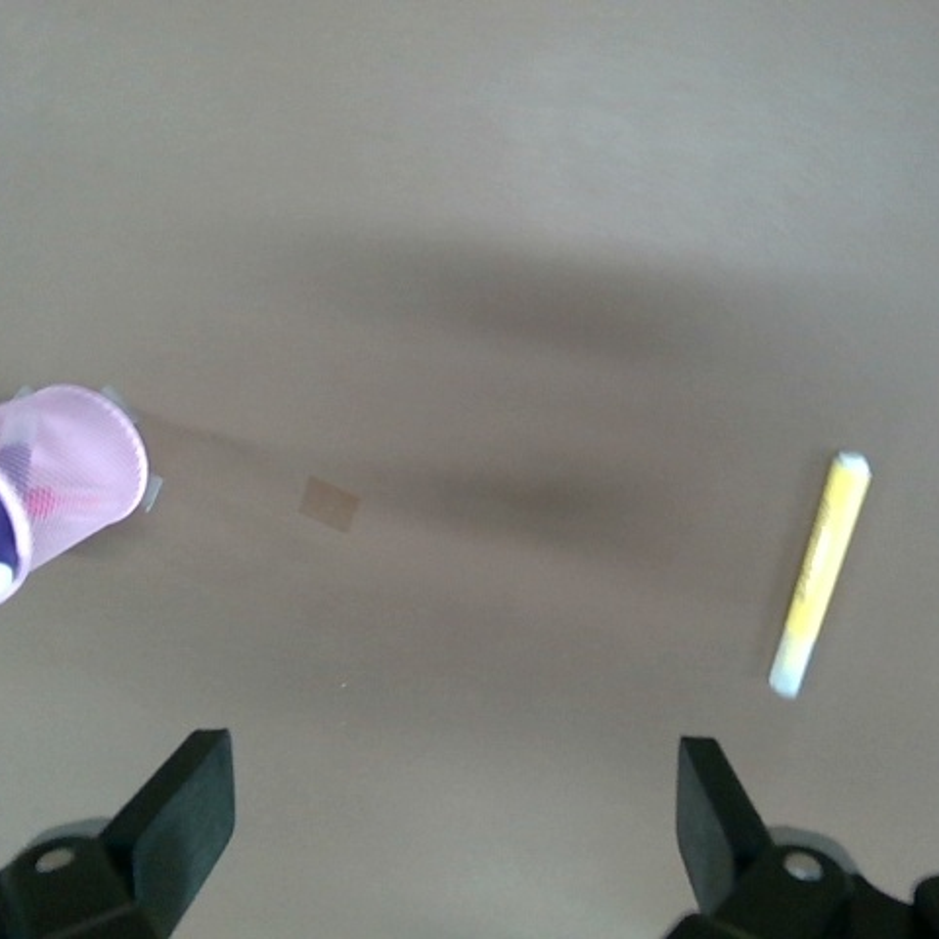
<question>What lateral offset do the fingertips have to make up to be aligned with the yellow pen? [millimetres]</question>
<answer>Right by 167 mm.</answer>
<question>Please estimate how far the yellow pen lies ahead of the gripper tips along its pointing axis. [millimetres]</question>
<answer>215 mm.</answer>
